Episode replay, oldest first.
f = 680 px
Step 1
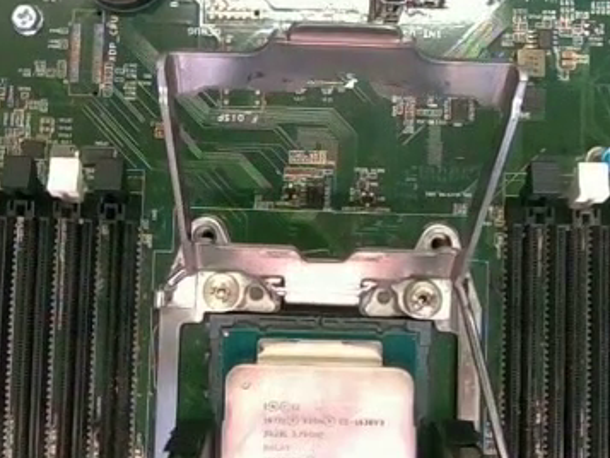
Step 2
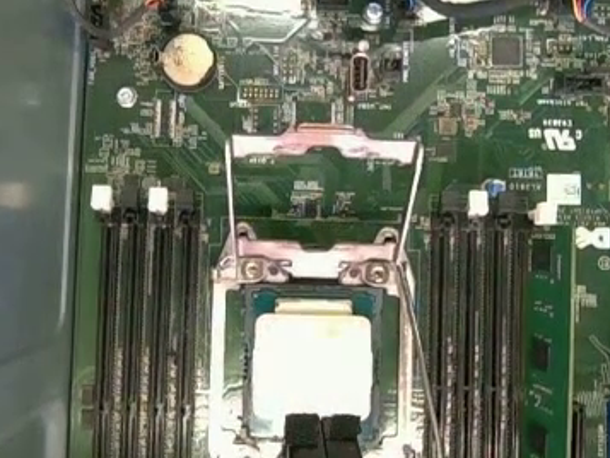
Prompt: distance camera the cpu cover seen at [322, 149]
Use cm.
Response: 25.5

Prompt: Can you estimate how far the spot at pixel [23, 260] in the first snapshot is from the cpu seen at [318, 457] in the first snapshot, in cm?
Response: 8.2

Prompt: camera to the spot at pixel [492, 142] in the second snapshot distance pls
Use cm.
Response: 26.0

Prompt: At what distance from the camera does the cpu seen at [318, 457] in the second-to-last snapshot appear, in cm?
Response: 15.4

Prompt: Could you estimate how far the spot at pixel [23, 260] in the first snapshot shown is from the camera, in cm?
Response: 15.9

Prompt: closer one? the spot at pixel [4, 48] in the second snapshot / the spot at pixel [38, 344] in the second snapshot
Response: spot at pixel [4, 48] in the second snapshot

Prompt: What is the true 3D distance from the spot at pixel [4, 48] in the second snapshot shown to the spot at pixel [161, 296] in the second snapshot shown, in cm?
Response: 10.7

